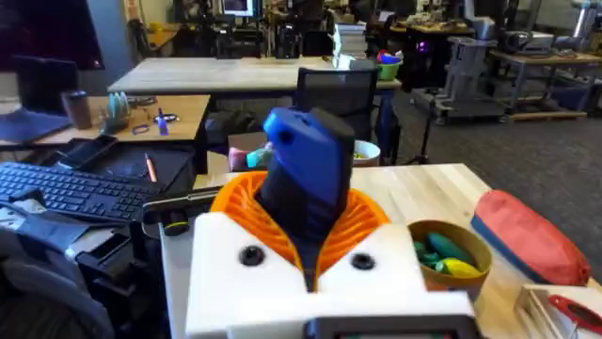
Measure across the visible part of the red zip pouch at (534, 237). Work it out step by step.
Real span ≈ 10.1 cm
Edges: (512, 264), (548, 221)
Apparent span = √((548 - 512)² + (264 - 221)²) = 56 px
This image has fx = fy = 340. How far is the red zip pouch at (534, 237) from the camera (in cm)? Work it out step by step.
Distance from the camera = focal length · real span / apparent span = 340 · 10.1 / 56 = 61.3 cm
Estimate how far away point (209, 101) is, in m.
1.892
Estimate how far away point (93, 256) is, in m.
0.369
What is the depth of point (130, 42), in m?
2.915
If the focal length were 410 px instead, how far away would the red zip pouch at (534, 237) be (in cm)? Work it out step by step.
Distance from the camera = focal length · real span / apparent span = 410 · 10.1 / 56 = 73.9 cm
